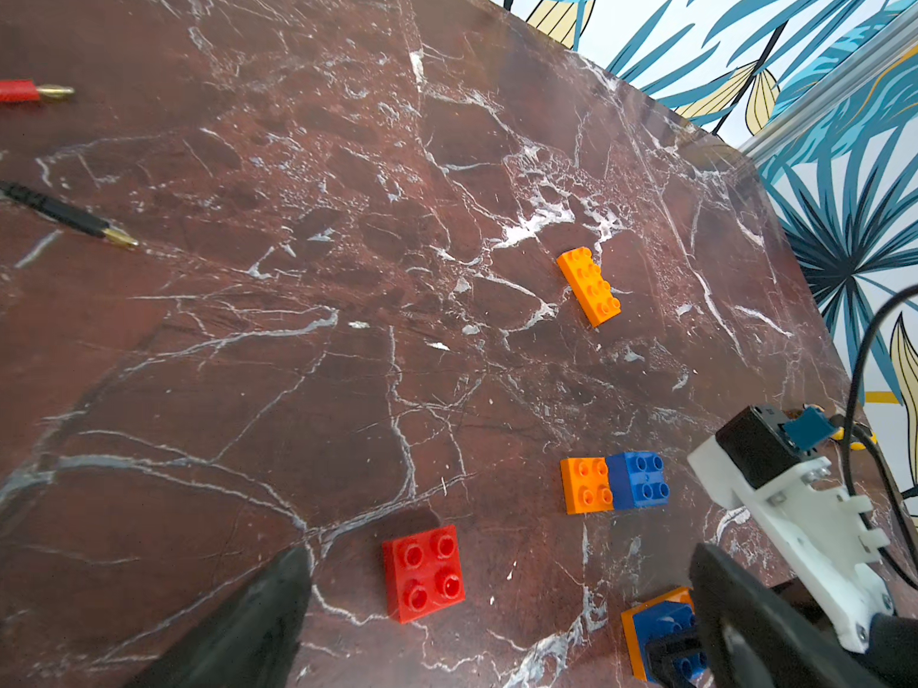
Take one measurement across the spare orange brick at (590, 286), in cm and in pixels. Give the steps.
Real size ≈ 6.2 cm
Edge pixels: (570, 250), (608, 318)
Size in pixels = sqrt((608 - 570)^2 + (318 - 250)^2) = 78 px
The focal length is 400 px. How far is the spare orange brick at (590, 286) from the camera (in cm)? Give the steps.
Distance from the camera = focal length * real size / size in pixels = 400 * 6.2 / 78 = 31.8 cm
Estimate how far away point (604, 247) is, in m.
0.39
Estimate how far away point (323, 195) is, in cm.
25.0
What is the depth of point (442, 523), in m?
0.21
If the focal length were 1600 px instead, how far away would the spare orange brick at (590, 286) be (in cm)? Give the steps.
Distance from the camera = focal length * real size / size in pixels = 1600 * 6.2 / 78 = 127.2 cm
